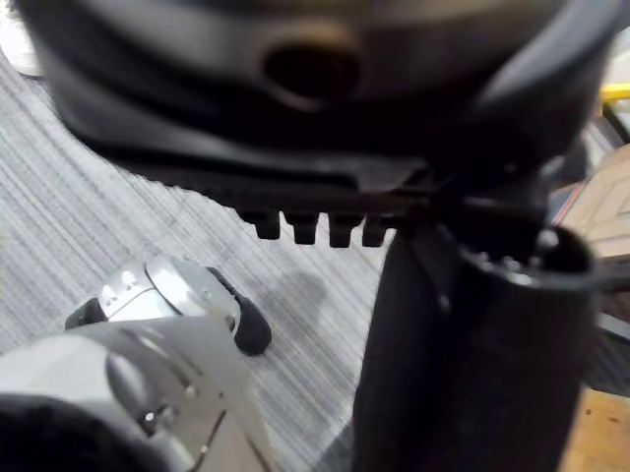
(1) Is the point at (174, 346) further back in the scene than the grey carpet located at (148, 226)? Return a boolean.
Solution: false
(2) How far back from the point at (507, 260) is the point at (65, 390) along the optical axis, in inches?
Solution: The depth of the point at (65, 390) exceeds that of the point at (507, 260) by 1.5 inches.
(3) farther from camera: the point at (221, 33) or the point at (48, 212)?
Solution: Depth comparison of the point at (221, 33) and the point at (48, 212): the farther is the point at (48, 212).
